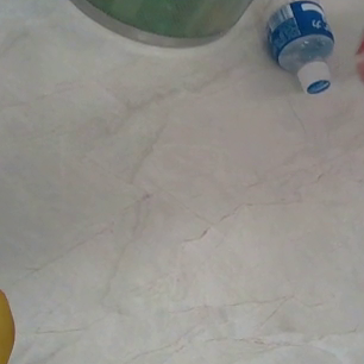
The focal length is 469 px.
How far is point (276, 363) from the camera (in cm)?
34.7
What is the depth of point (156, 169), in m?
0.382
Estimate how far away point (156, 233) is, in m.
0.356
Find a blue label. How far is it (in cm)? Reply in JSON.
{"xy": [295, 21], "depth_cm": 47.1}
